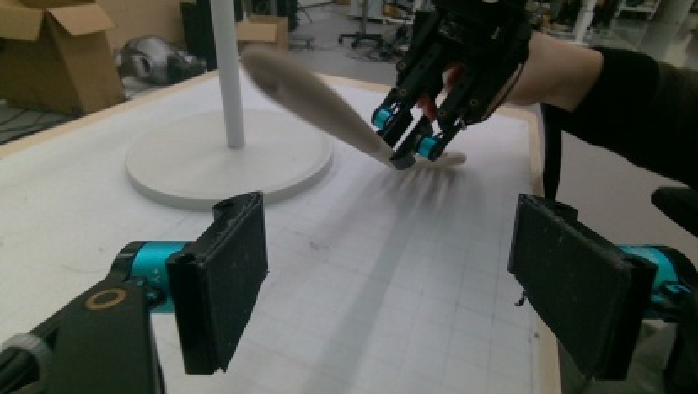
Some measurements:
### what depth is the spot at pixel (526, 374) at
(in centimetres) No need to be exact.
It's about 20 centimetres away.

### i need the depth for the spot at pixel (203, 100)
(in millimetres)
I'd say 527 millimetres.

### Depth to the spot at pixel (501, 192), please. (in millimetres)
Estimated at 364 millimetres.

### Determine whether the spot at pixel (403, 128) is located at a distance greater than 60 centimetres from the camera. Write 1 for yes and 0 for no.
0

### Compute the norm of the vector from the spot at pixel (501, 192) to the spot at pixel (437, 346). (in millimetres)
About 201 millimetres.

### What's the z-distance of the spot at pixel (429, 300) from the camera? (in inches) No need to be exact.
I'd say 10 inches.

